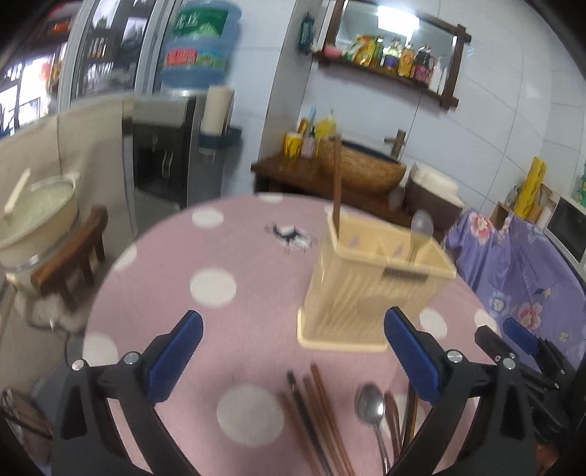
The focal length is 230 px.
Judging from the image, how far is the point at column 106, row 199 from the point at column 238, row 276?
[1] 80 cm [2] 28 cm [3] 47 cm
[1]

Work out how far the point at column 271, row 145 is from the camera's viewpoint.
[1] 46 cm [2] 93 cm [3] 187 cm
[2]

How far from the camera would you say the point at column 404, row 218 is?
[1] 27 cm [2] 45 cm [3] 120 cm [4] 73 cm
[4]

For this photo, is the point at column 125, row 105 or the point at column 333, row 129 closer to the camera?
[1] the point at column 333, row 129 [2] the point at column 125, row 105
[2]

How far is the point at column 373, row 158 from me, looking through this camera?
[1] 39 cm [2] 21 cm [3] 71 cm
[3]

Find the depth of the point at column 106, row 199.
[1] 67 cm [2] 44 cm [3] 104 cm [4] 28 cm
[1]

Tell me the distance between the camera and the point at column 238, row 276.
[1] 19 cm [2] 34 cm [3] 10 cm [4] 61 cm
[2]

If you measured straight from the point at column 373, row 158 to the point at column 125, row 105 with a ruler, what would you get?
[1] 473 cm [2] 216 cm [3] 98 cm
[3]

